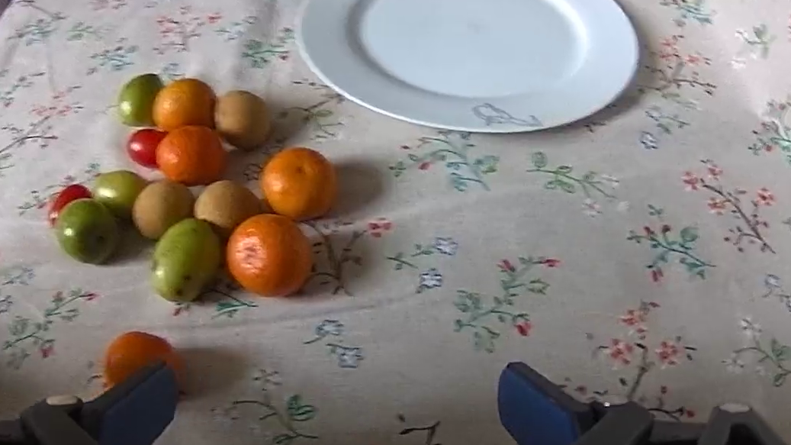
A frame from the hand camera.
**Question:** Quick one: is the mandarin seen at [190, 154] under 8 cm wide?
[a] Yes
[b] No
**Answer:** a

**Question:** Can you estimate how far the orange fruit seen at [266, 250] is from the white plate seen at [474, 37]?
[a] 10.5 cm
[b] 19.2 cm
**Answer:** b

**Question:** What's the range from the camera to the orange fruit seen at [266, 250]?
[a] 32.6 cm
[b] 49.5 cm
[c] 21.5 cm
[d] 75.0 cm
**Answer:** c

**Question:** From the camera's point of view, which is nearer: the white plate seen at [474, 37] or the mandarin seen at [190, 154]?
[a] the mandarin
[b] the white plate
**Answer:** a

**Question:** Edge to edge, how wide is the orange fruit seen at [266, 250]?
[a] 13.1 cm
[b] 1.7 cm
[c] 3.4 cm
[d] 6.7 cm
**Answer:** c

